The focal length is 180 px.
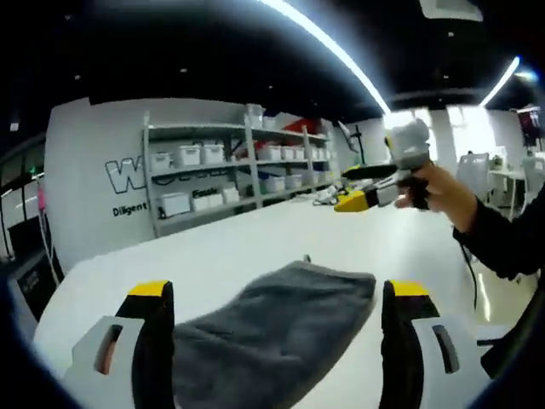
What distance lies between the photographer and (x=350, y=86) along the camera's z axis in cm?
328.8

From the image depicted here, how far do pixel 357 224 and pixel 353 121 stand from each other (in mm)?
6342

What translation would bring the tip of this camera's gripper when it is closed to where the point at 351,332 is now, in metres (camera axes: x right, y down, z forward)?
(0.097, 0.112, 0.044)

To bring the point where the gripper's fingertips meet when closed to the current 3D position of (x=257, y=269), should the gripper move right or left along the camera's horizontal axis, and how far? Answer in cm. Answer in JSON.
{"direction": "left", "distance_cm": 4.3}

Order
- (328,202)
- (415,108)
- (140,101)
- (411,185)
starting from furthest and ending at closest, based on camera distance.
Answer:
(415,108) → (140,101) → (328,202) → (411,185)

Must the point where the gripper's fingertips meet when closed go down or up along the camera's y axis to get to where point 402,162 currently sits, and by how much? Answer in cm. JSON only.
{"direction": "up", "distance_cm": 11.7}

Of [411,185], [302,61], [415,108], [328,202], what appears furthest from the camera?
[415,108]

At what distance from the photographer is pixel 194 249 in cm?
63.6

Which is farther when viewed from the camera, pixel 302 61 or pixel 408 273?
pixel 302 61

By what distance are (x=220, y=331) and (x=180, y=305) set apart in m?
0.158

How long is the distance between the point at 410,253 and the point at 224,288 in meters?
0.445

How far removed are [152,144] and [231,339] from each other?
114.50 inches

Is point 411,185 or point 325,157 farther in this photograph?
point 325,157

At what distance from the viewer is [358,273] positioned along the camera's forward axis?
0.273 m

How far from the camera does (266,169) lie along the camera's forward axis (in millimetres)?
3948

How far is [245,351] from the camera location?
5.90 inches

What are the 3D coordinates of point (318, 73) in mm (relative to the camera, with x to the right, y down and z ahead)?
(816, -2495, 2748)

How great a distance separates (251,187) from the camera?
350.5 cm

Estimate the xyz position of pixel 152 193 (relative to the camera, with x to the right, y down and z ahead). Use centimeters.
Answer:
(-144.9, -11.3, 175.4)

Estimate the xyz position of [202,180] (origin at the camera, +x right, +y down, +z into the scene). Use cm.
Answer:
(-124.3, -39.4, 286.4)

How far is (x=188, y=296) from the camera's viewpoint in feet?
1.052

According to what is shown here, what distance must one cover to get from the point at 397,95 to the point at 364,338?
230.17 inches

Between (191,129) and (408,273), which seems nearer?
(408,273)

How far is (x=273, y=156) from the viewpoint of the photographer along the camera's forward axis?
10.525 ft

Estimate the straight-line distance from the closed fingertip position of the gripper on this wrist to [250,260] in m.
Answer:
0.390

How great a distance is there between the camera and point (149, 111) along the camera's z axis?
2112mm

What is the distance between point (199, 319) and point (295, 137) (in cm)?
395.8
